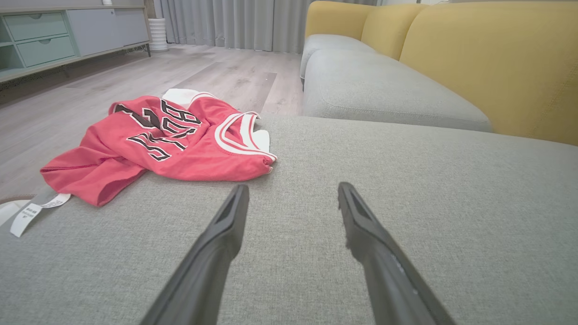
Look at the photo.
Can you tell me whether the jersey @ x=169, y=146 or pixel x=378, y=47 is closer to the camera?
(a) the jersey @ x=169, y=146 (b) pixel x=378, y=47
a
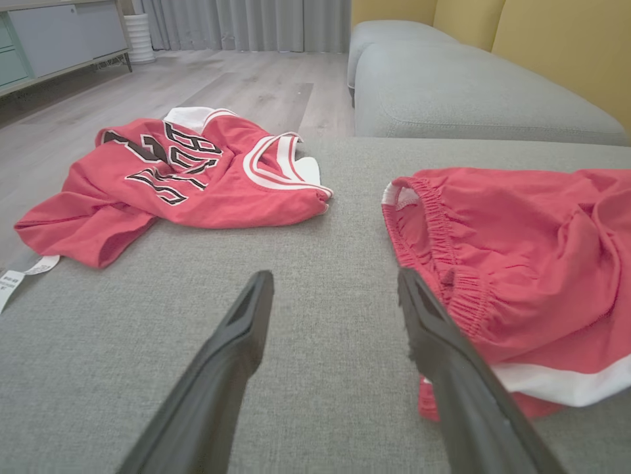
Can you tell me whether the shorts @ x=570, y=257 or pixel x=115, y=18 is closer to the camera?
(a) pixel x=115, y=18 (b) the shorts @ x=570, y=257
b
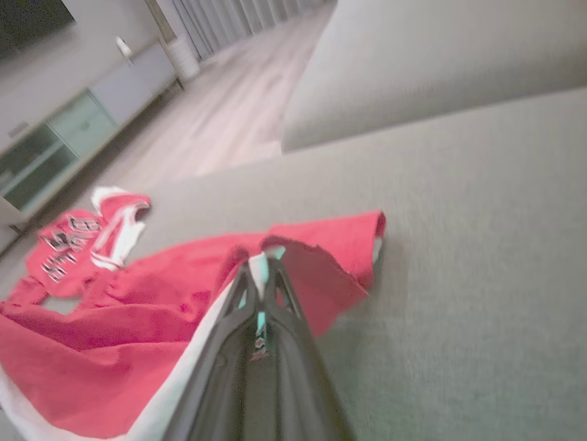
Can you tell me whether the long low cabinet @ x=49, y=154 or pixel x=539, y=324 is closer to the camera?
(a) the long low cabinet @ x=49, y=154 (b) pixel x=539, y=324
b
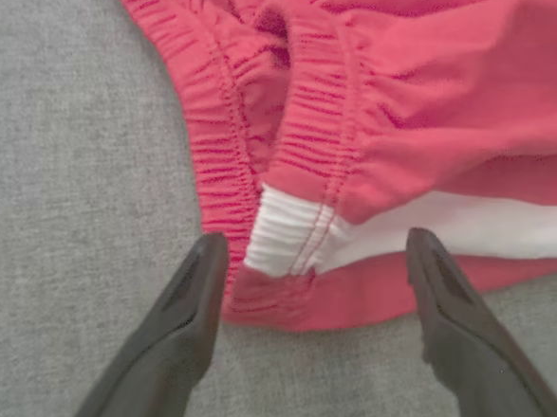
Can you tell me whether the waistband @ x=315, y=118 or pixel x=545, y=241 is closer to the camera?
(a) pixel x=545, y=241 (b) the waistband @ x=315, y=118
b
